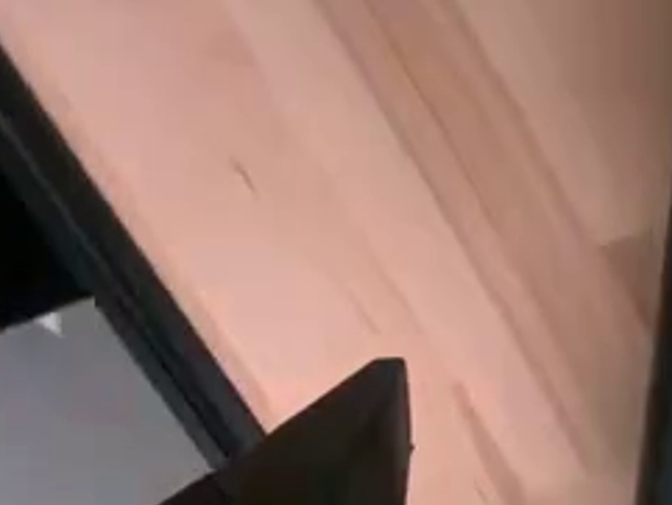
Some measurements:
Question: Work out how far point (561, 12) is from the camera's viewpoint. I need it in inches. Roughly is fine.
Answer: 6

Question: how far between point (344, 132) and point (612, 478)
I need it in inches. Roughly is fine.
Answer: 4

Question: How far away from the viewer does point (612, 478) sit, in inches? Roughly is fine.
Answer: 7

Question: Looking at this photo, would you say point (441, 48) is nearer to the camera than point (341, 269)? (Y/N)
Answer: Y

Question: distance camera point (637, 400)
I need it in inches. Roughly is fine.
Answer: 7

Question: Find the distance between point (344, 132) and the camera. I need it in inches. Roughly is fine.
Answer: 7

